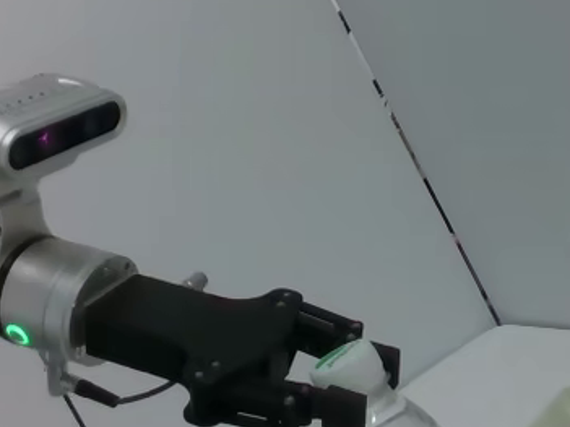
[request] distance from camera to the point at column 384, row 52?
[A] 190.9 centimeters
[B] 95.7 centimeters
[reply] B
[request] From the camera, how far is the point at column 523, row 83?
[A] 141.9 centimeters
[B] 77.4 centimeters
[reply] B
[request] i need the depth for the point at column 296, row 172
[A] 97.3 centimeters
[B] 63.2 centimeters
[C] 41.1 centimeters
[reply] A
[request] distance camera the point at column 539, row 232
[A] 86.8 centimeters
[B] 49.3 centimeters
[C] 15.9 centimeters
[D] 28.0 centimeters
[reply] A
